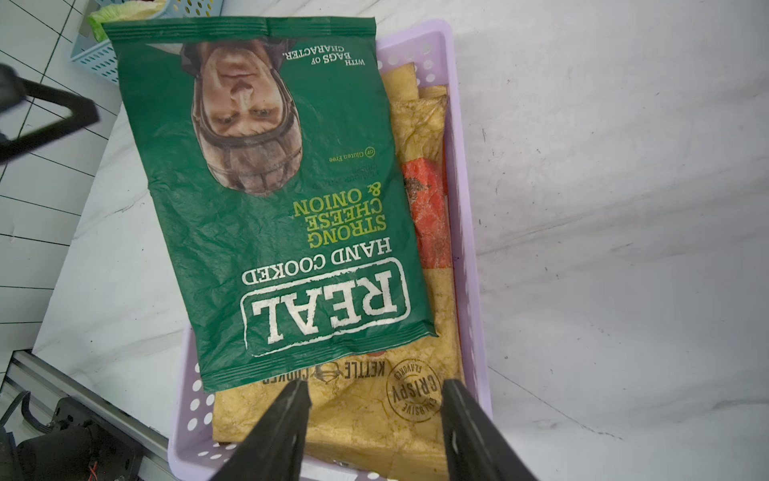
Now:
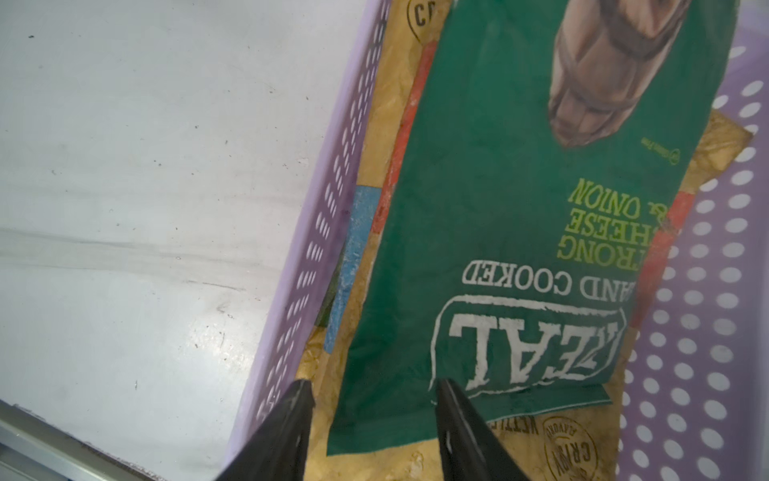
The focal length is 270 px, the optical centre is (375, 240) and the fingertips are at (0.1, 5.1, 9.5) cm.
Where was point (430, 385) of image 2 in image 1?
[246, 345]
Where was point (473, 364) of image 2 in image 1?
[268, 327]
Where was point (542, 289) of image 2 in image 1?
[306, 270]
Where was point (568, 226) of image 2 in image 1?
[309, 228]
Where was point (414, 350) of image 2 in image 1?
[233, 327]
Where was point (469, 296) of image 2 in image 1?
[257, 290]
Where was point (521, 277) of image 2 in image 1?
[289, 269]
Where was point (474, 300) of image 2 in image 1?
[262, 291]
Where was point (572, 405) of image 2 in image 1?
[398, 344]
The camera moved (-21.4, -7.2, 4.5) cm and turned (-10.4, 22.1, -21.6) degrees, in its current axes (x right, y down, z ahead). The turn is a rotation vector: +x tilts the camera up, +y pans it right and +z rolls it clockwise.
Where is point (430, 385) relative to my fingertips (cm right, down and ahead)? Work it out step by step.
Match in image 1: (246, 345)
Lens distortion: small
With the camera's turn undone = (246, 345) rotated by (10.4, -22.1, 21.6) degrees = (58, 225)
Shift in x = 58 - 430 = -372 px
Pixels from centre = 58 - 375 = -317 px
Depth = (focal length * move right - pixels from centre * move ahead) / shift = (270 * (-21.4) - (-317) * 4.5) / (-372) = (-5778 - (-1426.5)) / (-372) = -4351.5 / (-372) = 11.7 cm
Right of the camera: about 2.4 cm
Down from the camera: about 5.9 cm
From the fingertips = (right, down, depth) - fingertips = (2.4, 5.9, 11.7) - (0.1, 5.1, 9.5) = (2.3, 0.8, 2.2) cm
Would the fingertips close on that exact spot? no
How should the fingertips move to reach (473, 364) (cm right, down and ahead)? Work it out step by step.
Match in image 1: (268, 327)
Lens distortion: small
With the camera's turn undone = (268, 327) rotated by (10.4, -22.1, 21.6) degrees = (101, 214)
Shift in x = 101 - 473 = -372 px
Pixels from centre = 101 - 375 = -274 px
Depth = (focal length * move right - pixels from centre * move ahead) / shift = (270 * (-21.4) - (-274) * 4.5) / (-372) = (-5778 - (-1233)) / (-372) = -4545 / (-372) = 12.2 cm
Right of the camera: about 4.5 cm
Down from the camera: about 5.2 cm
From the fingertips = (right, down, depth) - fingertips = (4.5, 5.2, 12.2) - (0.1, 5.1, 9.5) = (4.4, 0.1, 2.7) cm
Would the fingertips close on that exact spot? no
